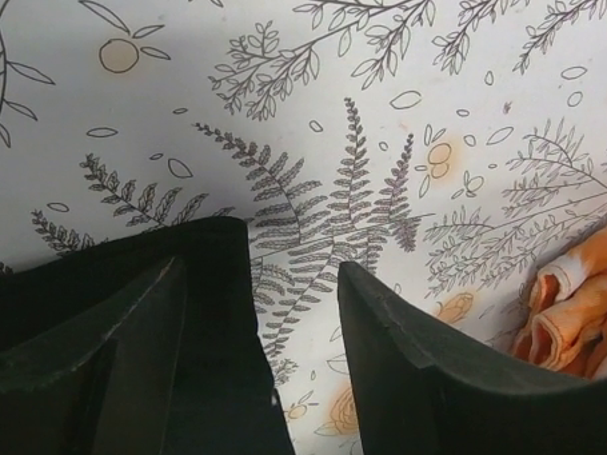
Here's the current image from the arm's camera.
Q1. From where this photo was taken, how far away is the point at x=40, y=387?
A1. Approximately 57 millimetres

Q2. Of the point at x=188, y=254 and the point at x=587, y=212, which one is farther from the camera?
A2. The point at x=587, y=212

Q3. camera-to-point at x=430, y=160 minus camera-to-point at x=208, y=130?
A3. Approximately 41 millimetres

Q4. What distance separates the point at x=562, y=138 from the camera?
A4. Approximately 196 millimetres

Q5. I want to know how far the point at x=188, y=254 is from the point at x=562, y=138.
A5. Approximately 142 millimetres

